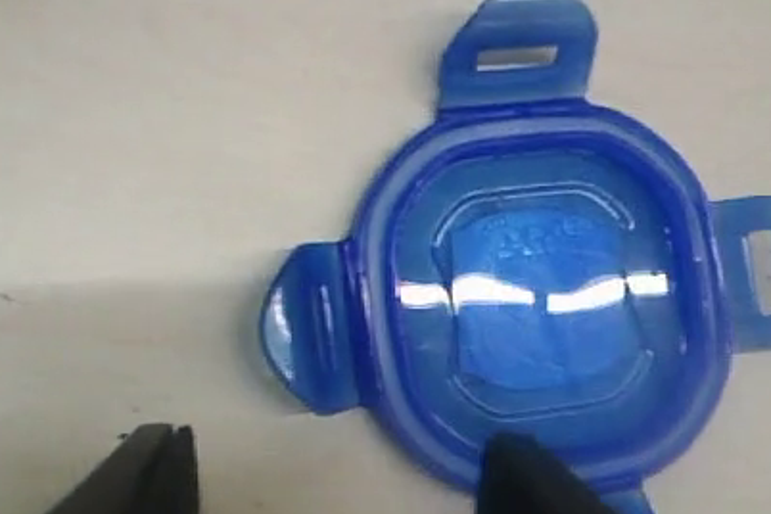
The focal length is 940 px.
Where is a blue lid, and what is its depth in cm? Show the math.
Pixel: (545, 336)
Opposite edges: (388, 161), (712, 412)
Span in pixels = sqrt((712 - 388)^2 + (412 - 161)^2) = 410 px
Actual span: about 9.0 cm
Distance from the camera = focal length * actual span / span in pixels = 940 * 9.0 / 410 = 20.6 cm
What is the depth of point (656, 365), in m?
0.210
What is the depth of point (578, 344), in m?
0.208
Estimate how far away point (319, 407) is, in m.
0.191
